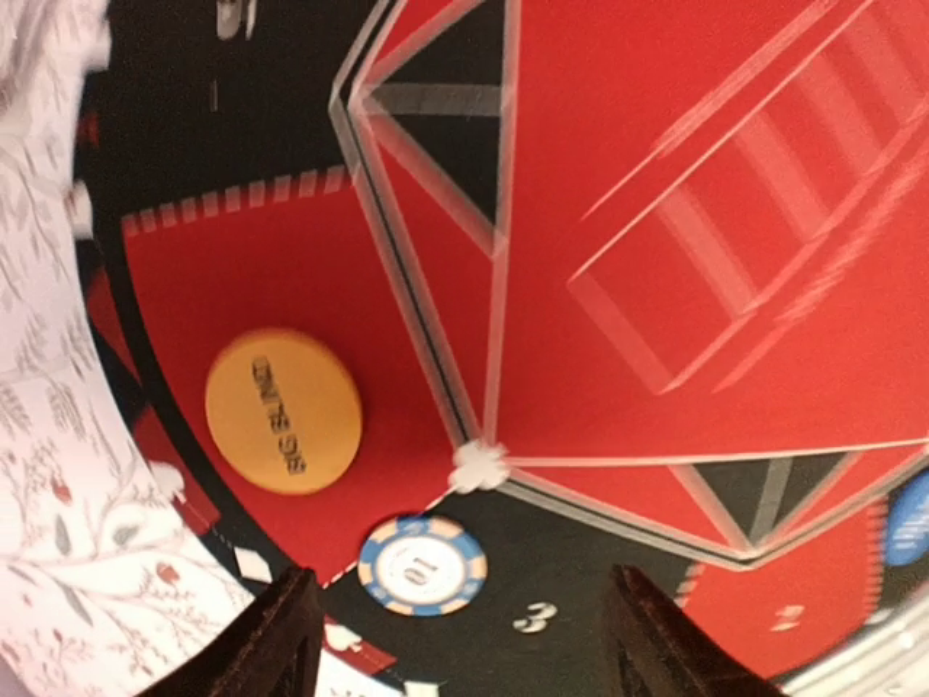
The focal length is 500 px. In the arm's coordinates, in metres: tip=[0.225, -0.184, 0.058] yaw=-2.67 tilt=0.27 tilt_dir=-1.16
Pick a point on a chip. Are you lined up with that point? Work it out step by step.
Chip: at (421, 565)
Where the gripper would land: (460, 486)
Error right in the picture ≈ -0.013 m
Error up in the picture ≈ -0.029 m
Picture right, in the arm's axes = (cos(yaw), sin(yaw)) = (cos(-2.67), sin(-2.67)) = (-0.891, -0.454)
Picture up, in the arm's axes = (-sin(yaw), cos(yaw)) = (0.454, -0.891)
Move = error right × picture right + error up × picture up = -0.013 × (-0.891, -0.454) + (-0.029) × (0.454, -0.891) = (-0.002, 0.032) m
Target = tip + move = (0.225, -0.184) + (-0.002, 0.032) = (0.223, -0.152) m
Distance to move = √((-0.002)² + 0.032²) = 0.032 m
Lined up (within 0.02 m)? 0.032 ≥ 0.02, so no
